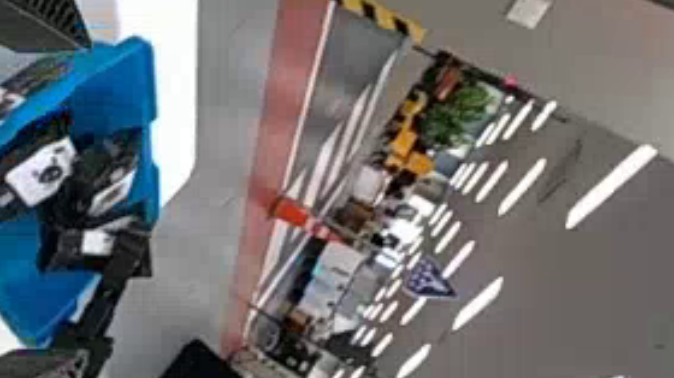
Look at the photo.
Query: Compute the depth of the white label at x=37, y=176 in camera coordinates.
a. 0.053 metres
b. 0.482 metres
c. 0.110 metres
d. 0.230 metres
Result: b.
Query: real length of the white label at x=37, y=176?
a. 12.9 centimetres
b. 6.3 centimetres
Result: b.
